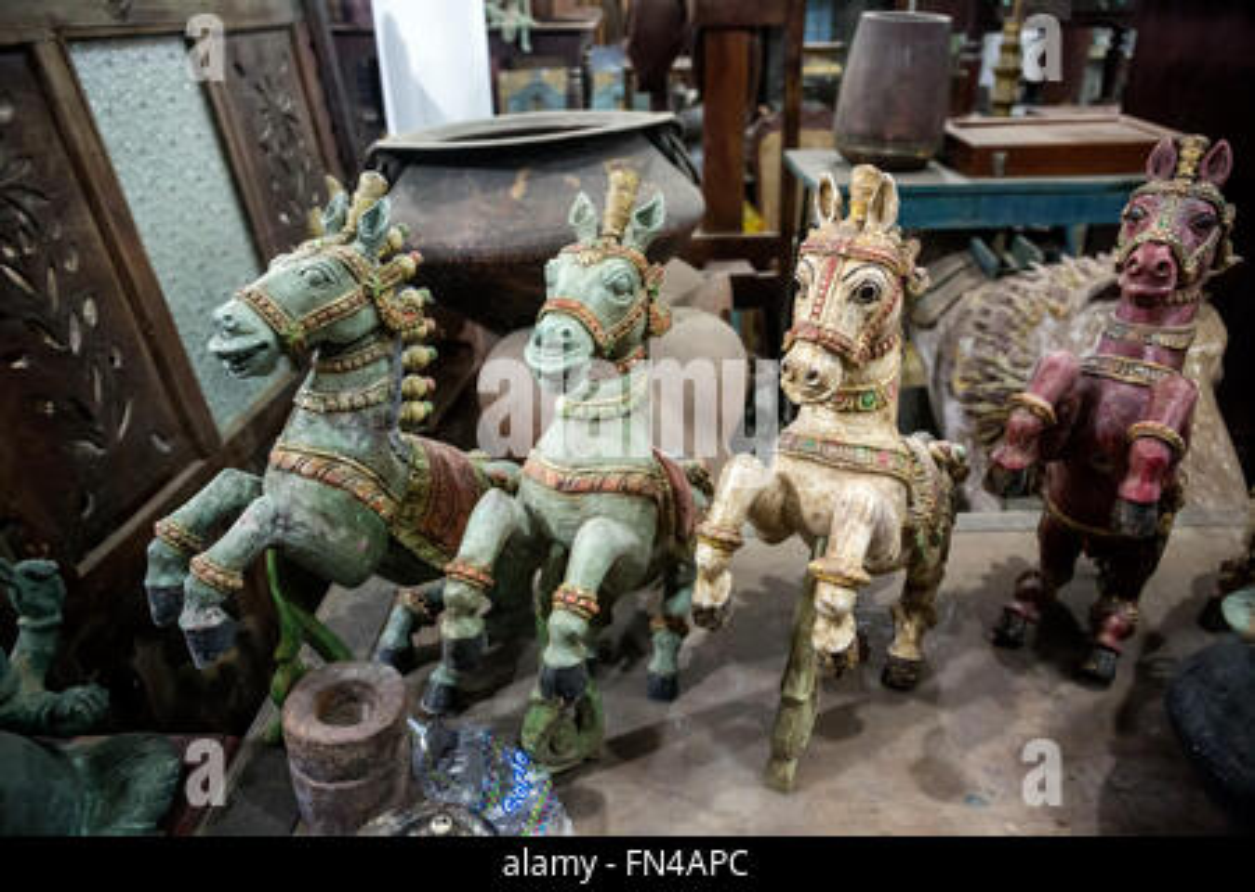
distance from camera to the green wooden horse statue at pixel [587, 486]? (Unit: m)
approx. 0.958 m

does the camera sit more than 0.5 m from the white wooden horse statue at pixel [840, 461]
yes

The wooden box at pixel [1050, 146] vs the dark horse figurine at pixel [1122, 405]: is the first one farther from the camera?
yes

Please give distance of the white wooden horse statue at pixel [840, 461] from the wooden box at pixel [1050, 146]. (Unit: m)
approx. 0.798 m

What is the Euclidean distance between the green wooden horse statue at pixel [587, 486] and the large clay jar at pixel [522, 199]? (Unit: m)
approx. 0.451 m

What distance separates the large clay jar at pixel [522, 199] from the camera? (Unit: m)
approx. 1.274 m

